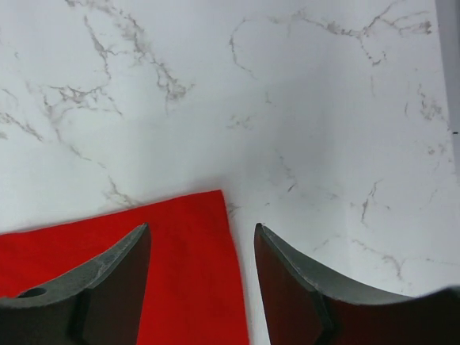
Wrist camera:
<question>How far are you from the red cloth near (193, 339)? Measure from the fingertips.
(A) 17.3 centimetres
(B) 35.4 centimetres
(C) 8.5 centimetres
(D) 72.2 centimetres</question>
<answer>(C)</answer>
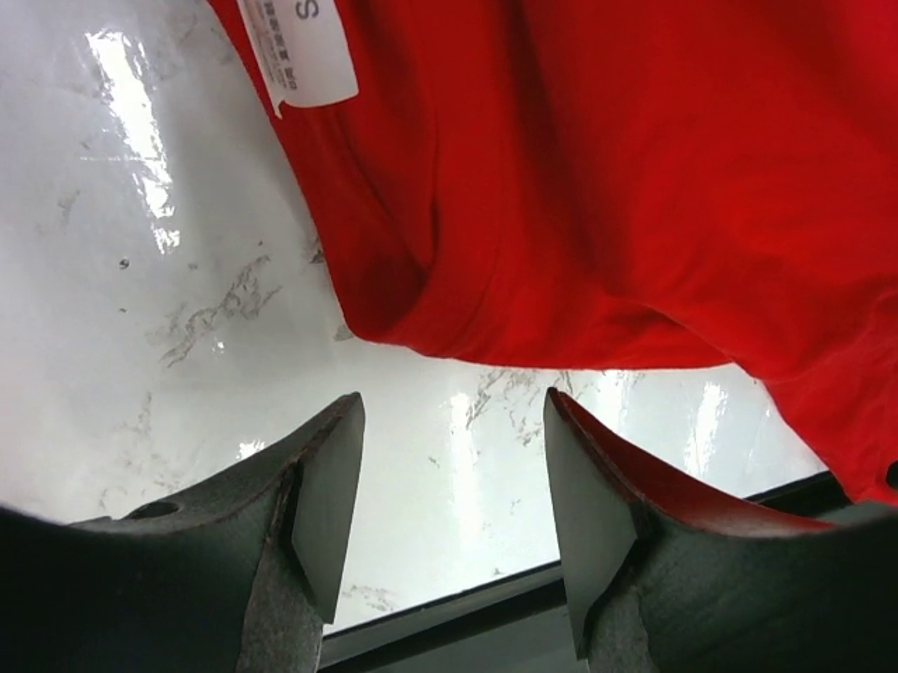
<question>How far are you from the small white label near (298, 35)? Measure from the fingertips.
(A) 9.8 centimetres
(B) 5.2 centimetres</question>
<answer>(A)</answer>
